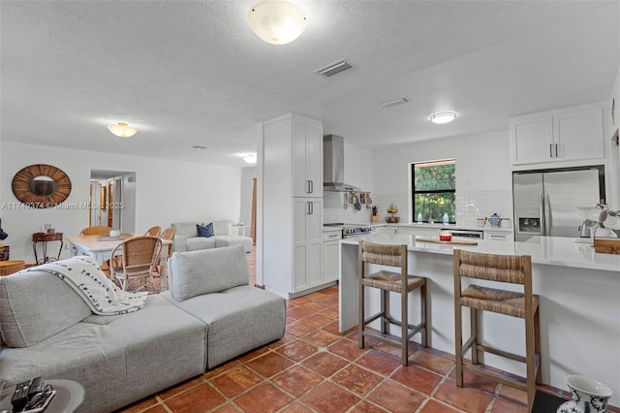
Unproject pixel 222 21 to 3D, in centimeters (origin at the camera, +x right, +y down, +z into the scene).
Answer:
(-56, -118, 187)

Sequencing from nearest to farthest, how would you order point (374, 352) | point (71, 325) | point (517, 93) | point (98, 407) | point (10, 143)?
point (98, 407) → point (71, 325) → point (374, 352) → point (517, 93) → point (10, 143)

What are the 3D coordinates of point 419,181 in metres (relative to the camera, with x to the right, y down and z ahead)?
(2.17, -0.49, 5.77)

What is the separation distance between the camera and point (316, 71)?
2559 millimetres

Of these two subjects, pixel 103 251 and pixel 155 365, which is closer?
pixel 155 365

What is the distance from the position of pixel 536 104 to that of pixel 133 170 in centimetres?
762

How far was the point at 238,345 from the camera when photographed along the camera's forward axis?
224 cm

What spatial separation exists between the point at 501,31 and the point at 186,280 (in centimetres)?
300

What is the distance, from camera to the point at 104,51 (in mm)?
2248

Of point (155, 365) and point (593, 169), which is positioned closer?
point (155, 365)

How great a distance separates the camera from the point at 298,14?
5.36 ft

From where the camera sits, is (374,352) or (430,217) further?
(430,217)

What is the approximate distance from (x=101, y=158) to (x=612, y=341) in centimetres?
811

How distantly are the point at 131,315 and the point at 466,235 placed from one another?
4.37 meters

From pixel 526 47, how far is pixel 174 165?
7.42 meters

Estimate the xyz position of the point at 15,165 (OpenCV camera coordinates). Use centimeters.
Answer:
(-546, -76, 543)

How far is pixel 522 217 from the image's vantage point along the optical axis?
12.6 feet

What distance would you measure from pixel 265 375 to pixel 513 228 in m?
3.74

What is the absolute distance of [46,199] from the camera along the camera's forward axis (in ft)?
19.0

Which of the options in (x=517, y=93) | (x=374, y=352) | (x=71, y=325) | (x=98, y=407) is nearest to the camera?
(x=98, y=407)

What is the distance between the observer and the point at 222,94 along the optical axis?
10.3 ft

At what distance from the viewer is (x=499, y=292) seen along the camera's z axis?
1923 mm

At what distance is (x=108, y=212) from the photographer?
8812 millimetres
